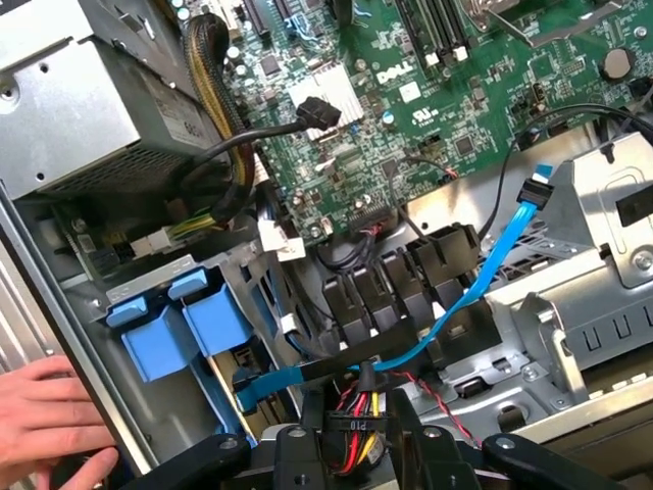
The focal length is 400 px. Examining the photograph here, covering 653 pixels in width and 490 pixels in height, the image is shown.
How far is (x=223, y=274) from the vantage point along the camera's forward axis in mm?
183

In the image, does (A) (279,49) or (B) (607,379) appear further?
(A) (279,49)

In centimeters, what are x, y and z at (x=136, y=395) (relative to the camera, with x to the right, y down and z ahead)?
(-9.4, 7.2, 19.8)

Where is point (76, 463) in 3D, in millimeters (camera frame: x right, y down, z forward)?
(-203, 174, 323)

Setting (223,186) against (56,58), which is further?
(223,186)

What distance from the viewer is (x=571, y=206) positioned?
0.241 metres

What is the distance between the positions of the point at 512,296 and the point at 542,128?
5.10 inches

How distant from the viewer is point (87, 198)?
206 mm

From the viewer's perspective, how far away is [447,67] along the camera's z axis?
0.296 meters

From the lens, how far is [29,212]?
178mm

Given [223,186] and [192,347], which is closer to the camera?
[192,347]

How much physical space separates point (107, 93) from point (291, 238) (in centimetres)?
13.4

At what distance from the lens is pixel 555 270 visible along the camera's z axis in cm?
24.0

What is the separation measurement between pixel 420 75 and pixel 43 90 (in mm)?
242

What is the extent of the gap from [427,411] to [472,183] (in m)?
0.186

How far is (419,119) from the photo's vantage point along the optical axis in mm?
306

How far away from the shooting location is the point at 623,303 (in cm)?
24.0

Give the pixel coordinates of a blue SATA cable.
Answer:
(534, 196)
